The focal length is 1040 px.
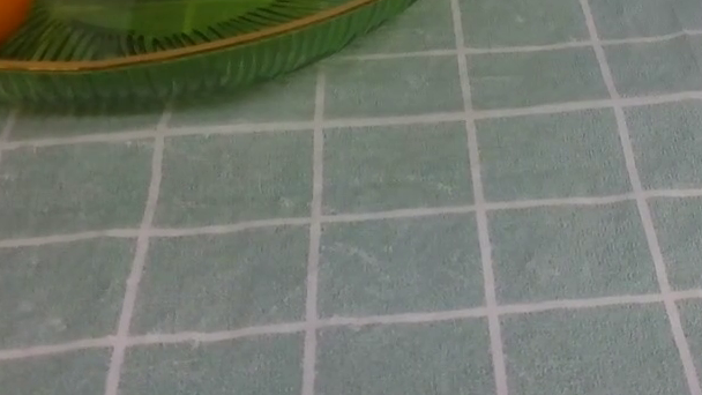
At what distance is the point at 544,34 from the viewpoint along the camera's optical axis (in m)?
0.371

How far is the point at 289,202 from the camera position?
318mm

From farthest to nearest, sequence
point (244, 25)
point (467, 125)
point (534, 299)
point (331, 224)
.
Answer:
point (244, 25)
point (467, 125)
point (331, 224)
point (534, 299)

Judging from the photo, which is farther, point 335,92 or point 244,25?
point 244,25

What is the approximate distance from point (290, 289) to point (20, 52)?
0.512ft

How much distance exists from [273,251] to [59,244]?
0.061 meters

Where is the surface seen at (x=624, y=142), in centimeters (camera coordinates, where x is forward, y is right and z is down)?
(32.2, 8.6, -1.7)

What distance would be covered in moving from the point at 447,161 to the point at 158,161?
0.089 meters

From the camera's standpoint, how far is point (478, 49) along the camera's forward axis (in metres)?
0.367

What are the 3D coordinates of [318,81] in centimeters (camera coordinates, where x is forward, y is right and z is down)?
(36.1, -1.1, -3.9)

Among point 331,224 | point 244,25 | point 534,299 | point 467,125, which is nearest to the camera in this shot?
point 534,299

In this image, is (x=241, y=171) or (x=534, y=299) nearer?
(x=534, y=299)

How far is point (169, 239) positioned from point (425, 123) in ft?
0.288

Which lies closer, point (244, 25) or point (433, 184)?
point (433, 184)

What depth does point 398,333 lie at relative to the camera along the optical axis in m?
0.277

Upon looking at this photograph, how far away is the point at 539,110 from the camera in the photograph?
0.339 m

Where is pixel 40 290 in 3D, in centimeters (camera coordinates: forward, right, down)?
(30.3, -8.3, 2.5)

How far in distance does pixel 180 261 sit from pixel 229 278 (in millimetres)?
16

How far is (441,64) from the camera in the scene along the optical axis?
1.192ft

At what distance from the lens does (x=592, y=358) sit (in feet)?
0.864

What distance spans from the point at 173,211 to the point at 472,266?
91 millimetres

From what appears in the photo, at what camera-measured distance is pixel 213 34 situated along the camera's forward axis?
38.8 cm

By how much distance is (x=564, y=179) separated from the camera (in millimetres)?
314
